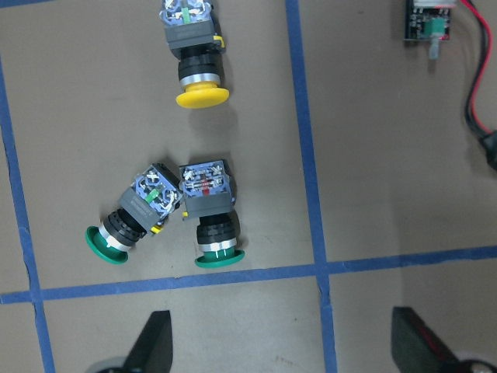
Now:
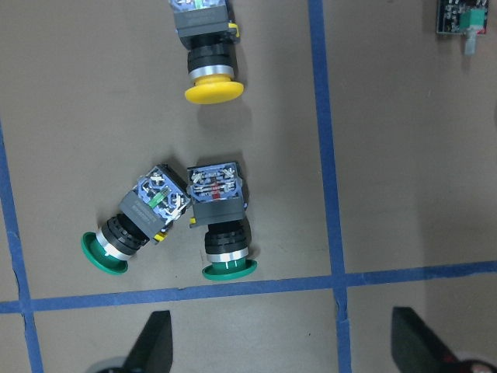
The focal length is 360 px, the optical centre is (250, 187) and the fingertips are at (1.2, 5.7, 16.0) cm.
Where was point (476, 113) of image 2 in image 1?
[442, 112]
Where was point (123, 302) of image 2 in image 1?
[124, 291]
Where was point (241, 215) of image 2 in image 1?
[229, 208]
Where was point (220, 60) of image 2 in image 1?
[207, 69]
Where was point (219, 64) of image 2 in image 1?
[206, 72]
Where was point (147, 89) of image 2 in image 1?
[142, 96]
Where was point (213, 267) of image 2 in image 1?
[205, 257]
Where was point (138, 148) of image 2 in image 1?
[136, 149]
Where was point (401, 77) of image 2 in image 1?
[372, 81]
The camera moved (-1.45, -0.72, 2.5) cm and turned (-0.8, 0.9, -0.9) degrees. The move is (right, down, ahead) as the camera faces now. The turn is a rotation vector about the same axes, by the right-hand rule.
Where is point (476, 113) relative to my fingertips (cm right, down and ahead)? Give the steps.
Same point in image 1: (442, 112)
Lens distortion: small
With the camera's turn undone = (442, 112) rotated by (0.8, -0.9, 0.9) degrees = (437, 110)
Parallax in x = 437 - 476 = -39 px
Pixels from centre = 437 - 250 = 187 px
Depth = (focal length * move right - pixels from centre * move ahead) / parallax = (360 * (-1.45) - 187 * 2.5) / (-39) = (-522 - 467.5) / (-39) = -989.5 / (-39) = 25.4 cm
Right of the camera = (x - centre x) * depth / focal length = (476 - 250) * 25.4 / 360 = 15.9 cm
Down from the camera = (y - centre y) * depth / focal length = (113 - 187) * 25.4 / 360 = -5.2 cm
Offset = (right, down, depth) - fingertips = (15.9, -5.2, 25.4) - (1.2, 5.7, 16.0) = (14.7, -10.9, 9.4) cm
Between the fingers? no
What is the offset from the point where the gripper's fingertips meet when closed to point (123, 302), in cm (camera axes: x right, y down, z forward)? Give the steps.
Same point in image 1: (124, 291)
Lens distortion: small
With the camera's turn undone = (124, 291) rotated by (0.8, -0.9, 0.9) degrees = (117, 284)
Parallax in y = 284 - 302 = -18 px
Pixels from centre = 284 - 187 = 97 px
Depth = (focal length * move down - pixels from centre * move ahead) / parallax = (360 * (-0.72) - 97 * 2.5) / (-18) = (-259.2 - 242.5) / (-18) = -501.7 / (-18) = 27.9 cm
Right of the camera = (x - centre x) * depth / focal length = (123 - 250) * 27.9 / 360 = -9.8 cm
Down from the camera = (y - centre y) * depth / focal length = (302 - 187) * 27.9 / 360 = 8.9 cm
Offset = (right, down, depth) - fingertips = (-9.8, 8.9, 27.9) - (1.2, 5.7, 16.0) = (-11.0, 3.2, 11.9) cm
Between the fingers? no
